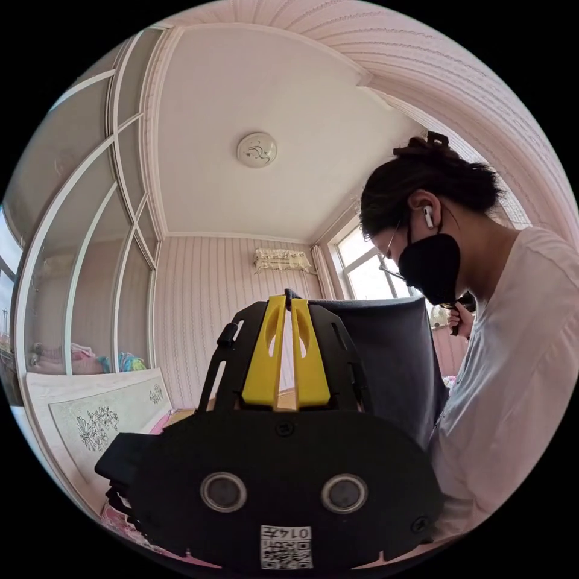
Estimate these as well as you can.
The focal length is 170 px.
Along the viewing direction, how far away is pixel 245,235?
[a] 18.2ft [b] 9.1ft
b
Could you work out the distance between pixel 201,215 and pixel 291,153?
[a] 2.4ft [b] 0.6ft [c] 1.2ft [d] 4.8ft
d
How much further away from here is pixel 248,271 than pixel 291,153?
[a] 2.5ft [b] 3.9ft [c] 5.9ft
b
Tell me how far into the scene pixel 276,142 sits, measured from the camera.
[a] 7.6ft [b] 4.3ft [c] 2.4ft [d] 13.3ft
b
